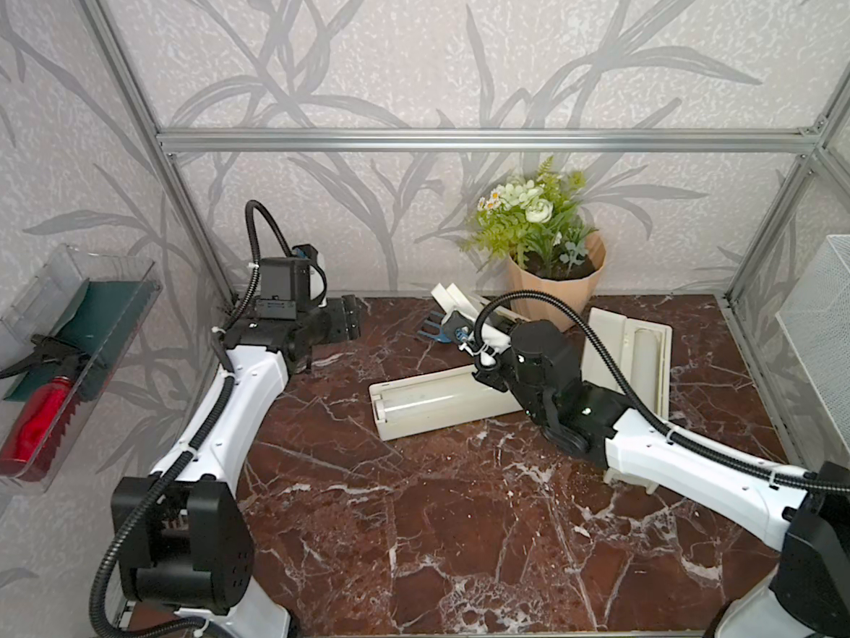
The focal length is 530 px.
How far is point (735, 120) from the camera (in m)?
0.96
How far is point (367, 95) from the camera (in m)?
0.92
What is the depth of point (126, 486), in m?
0.45
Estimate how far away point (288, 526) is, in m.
0.89
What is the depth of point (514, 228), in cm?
93.7
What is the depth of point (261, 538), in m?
0.88
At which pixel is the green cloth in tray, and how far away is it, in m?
(103, 314), 0.778 m
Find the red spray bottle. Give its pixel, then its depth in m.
(29, 443), 0.575 m
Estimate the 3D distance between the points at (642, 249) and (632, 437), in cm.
74.4
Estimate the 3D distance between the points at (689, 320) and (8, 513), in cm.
123.2
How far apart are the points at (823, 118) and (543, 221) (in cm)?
52.1
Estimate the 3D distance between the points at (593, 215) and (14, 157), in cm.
96.1
